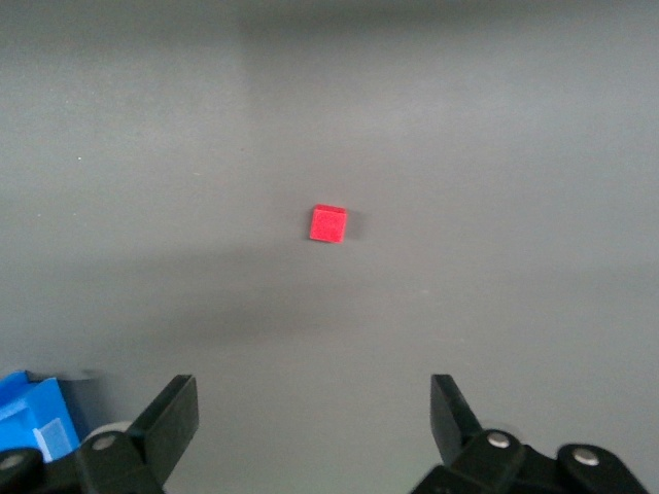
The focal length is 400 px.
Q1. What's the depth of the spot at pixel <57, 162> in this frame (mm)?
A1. 475 millimetres.

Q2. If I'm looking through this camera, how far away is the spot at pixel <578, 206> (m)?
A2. 0.491 metres.

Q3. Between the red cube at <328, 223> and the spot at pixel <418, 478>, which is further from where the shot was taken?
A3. The spot at pixel <418, 478>.

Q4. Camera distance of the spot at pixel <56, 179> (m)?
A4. 0.480 metres.

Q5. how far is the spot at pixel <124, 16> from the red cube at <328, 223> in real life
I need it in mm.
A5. 322 millimetres.

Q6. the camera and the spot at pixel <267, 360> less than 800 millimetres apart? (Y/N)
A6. Y.

